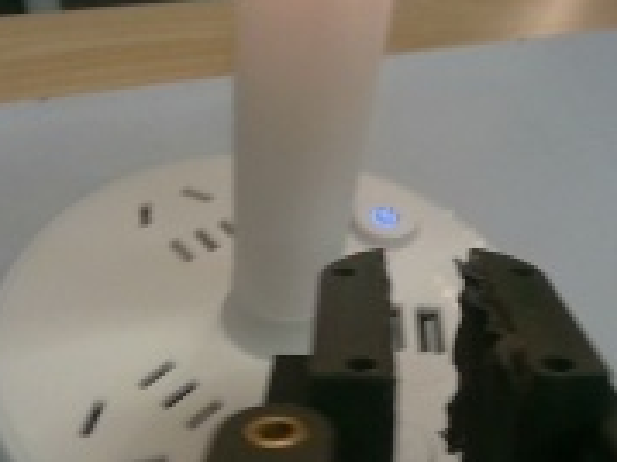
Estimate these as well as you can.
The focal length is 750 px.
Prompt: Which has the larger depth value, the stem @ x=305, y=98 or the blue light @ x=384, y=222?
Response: the blue light

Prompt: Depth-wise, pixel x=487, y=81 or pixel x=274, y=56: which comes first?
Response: pixel x=274, y=56

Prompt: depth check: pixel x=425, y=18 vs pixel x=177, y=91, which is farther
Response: pixel x=425, y=18

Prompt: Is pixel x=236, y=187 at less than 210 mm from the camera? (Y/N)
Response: Y

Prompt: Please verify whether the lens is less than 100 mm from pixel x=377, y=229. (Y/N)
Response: N

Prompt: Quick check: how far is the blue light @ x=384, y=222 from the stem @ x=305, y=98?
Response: 73 mm

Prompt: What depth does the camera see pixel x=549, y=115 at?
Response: 285 mm

